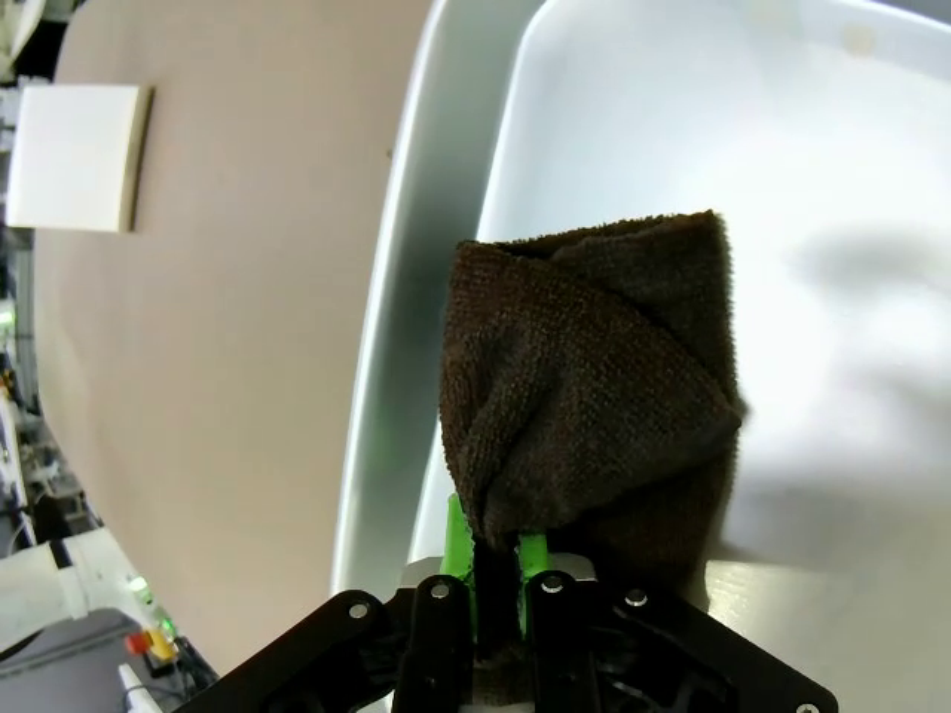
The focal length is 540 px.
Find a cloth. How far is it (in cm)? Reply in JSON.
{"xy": [592, 407], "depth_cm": 11.6}
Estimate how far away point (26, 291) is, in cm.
144.4
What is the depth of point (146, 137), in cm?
30.5
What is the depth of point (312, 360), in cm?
21.6
